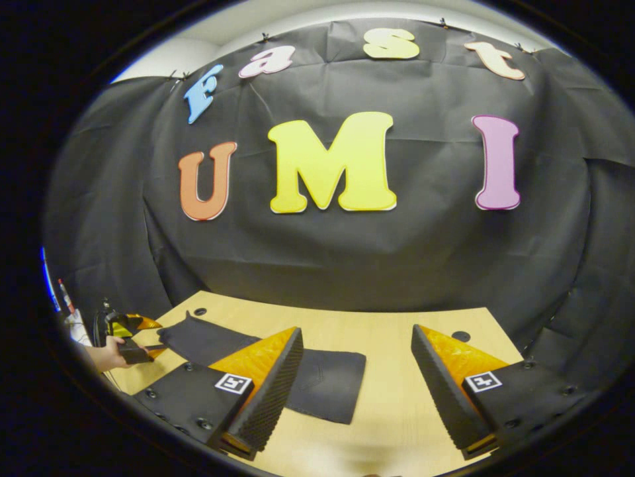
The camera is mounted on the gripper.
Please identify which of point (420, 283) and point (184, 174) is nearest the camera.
point (420, 283)
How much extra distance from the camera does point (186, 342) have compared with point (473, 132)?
0.077 m
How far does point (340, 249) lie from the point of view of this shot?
0.596 m
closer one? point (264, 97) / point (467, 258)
point (467, 258)
